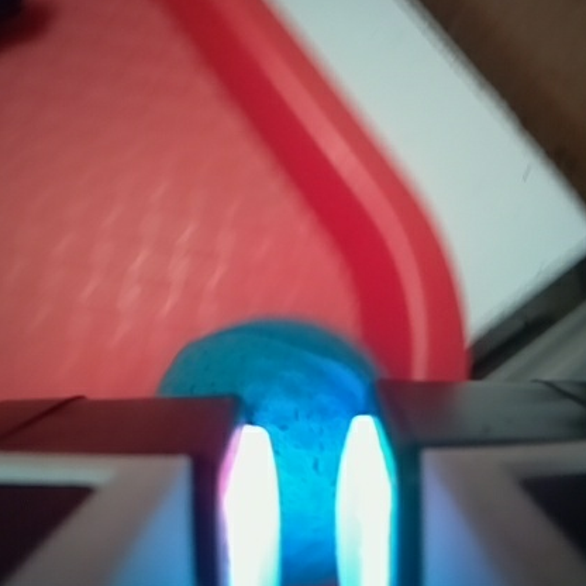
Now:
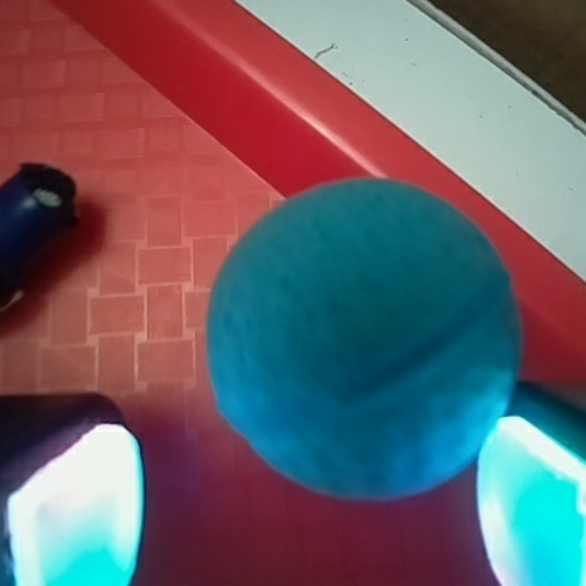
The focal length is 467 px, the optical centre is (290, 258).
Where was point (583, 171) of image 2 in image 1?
[448, 97]
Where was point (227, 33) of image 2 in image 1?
out of view
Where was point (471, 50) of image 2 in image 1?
out of view
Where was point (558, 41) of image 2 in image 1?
out of view
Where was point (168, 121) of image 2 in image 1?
out of view
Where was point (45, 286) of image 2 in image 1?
out of view
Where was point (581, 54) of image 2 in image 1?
[471, 4]
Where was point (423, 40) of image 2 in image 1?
out of view
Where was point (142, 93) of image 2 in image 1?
out of view
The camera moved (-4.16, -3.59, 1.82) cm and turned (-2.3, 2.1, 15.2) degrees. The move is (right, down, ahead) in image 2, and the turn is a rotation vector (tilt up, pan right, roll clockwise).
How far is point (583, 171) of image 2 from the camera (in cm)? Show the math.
In image 1: (448, 97)
Lens distortion: too large to triangulate
Depth by eye ≈ 10.0 cm
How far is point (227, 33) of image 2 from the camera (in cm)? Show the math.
In image 1: out of view, so can't triangulate
Depth by eye ≈ 7.8 cm
